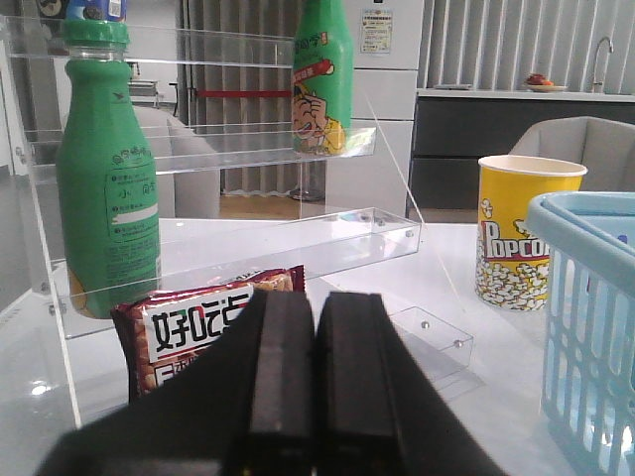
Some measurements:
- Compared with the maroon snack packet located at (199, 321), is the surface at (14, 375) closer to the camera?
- No
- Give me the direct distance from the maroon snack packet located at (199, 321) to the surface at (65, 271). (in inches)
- Somewhere around 4.8 in.
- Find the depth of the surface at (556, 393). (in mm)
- Looks like 384 mm.
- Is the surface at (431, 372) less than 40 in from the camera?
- Yes
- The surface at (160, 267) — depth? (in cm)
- 37.7 cm, roughly.
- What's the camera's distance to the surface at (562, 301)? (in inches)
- I'd estimate 14.3 in.
